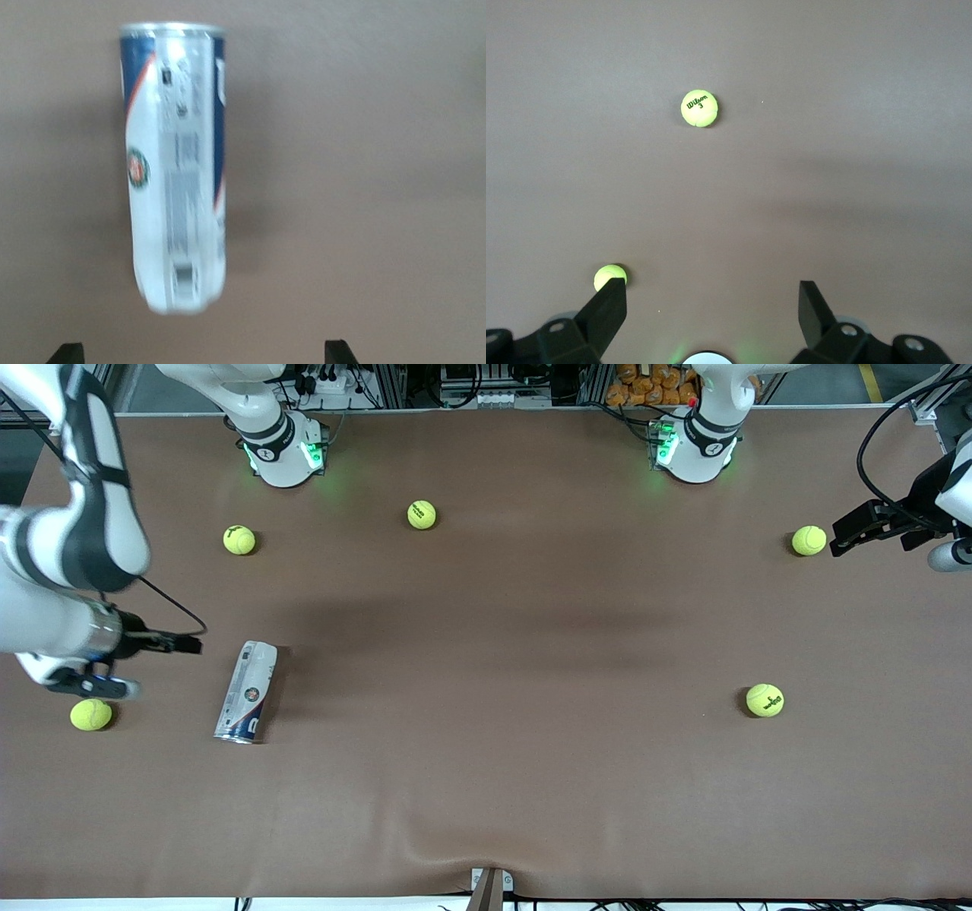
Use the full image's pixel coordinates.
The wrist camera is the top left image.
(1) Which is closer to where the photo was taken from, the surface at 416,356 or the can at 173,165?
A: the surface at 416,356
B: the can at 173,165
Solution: B
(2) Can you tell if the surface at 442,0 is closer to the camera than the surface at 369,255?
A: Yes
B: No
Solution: A
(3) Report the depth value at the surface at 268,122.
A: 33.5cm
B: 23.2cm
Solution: A
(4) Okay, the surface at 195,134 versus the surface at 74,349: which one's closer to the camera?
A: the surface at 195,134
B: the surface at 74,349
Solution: B
